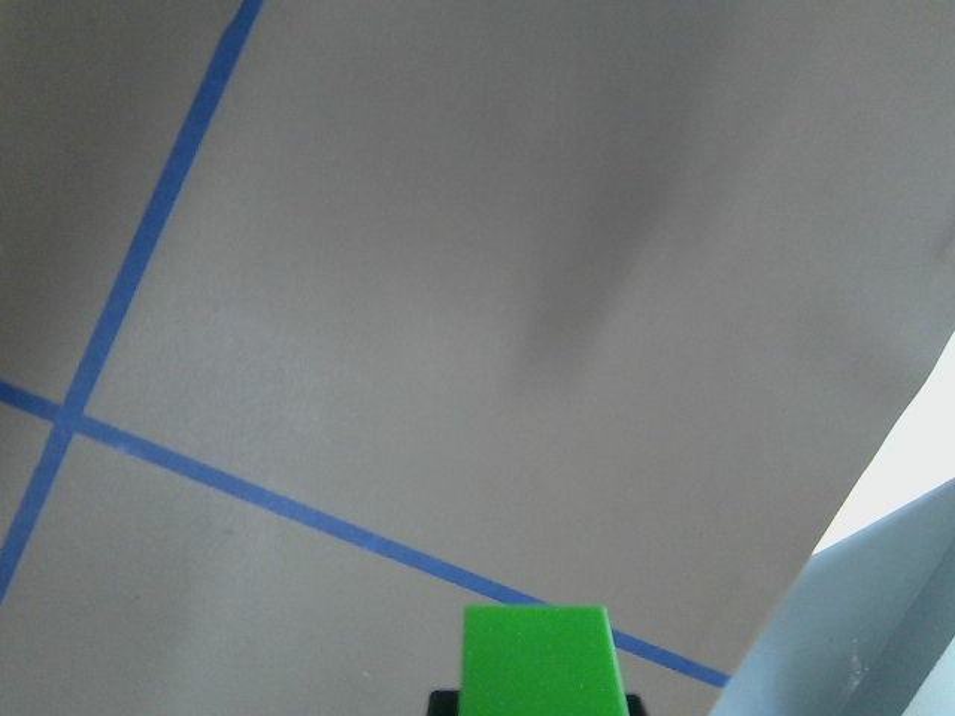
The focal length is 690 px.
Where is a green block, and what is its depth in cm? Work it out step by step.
Pixel: (534, 660)
Edge pixels: (463, 660), (615, 660)
Span in the image = 615 - 463 = 152 px
True span ~ 3.0 cm
Depth = focal length * true span / span in the image = 690 * 3.0 / 152 = 13.6 cm
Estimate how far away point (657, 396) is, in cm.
37.0
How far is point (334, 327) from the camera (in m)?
0.34
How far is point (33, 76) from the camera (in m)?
0.29
